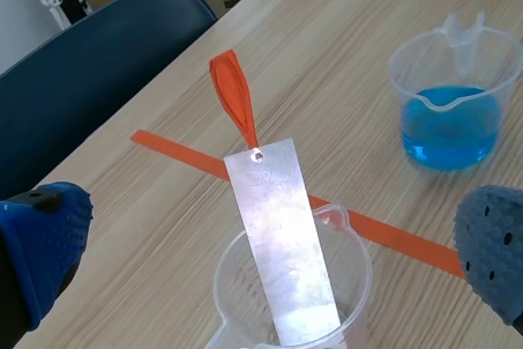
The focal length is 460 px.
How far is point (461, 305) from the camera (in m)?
0.310
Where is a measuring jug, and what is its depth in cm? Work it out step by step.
Location: (453, 74)
Edge pixels: (420, 161), (469, 28)
Size in pixels = √((469 - 420)² + (161 - 28)²) = 142 px
Real size ≈ 11.2 cm
Distance from the camera = focal length · real size / size in pixels = 460 · 11.2 / 142 = 36.3 cm
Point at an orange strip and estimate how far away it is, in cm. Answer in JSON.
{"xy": [402, 242], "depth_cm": 35.5}
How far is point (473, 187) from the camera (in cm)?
36.7
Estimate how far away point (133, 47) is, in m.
0.683
